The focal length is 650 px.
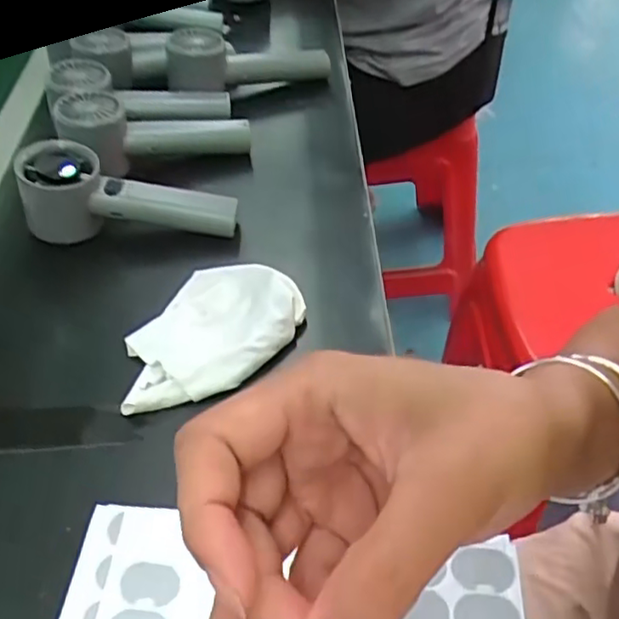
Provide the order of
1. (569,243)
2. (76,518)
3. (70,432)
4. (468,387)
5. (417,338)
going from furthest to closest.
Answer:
1. (417,338)
2. (569,243)
3. (70,432)
4. (76,518)
5. (468,387)

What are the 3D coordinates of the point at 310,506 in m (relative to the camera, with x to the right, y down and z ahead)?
(0.000, 0.059, 0.193)

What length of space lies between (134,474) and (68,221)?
0.216 meters

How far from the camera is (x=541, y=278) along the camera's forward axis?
0.945 m

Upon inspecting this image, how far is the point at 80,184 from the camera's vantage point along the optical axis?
48.4 centimetres

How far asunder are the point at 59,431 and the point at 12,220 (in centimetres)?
20.7

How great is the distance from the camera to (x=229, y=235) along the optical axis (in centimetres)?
50.9

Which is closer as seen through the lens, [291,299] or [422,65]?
[291,299]

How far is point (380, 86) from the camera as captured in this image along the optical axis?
1.173m

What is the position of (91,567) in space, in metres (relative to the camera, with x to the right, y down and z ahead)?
(-0.110, 0.131, 0.328)

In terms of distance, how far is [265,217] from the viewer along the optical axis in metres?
0.561

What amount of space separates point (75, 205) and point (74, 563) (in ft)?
0.855

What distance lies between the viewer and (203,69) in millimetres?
645

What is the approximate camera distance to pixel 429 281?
1379 millimetres

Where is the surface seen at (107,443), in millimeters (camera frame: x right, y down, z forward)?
(-119, 79, 381)

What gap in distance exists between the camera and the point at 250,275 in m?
0.456

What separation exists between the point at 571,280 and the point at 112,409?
2.540 ft

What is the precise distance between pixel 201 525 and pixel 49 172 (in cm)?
42.2

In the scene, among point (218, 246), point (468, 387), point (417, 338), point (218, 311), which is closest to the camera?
point (468, 387)

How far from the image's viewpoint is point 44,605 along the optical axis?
31.6cm

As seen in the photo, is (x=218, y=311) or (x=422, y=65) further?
(x=422, y=65)

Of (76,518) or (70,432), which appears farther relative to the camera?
(70,432)

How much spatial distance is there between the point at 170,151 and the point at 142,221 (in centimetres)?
11.3
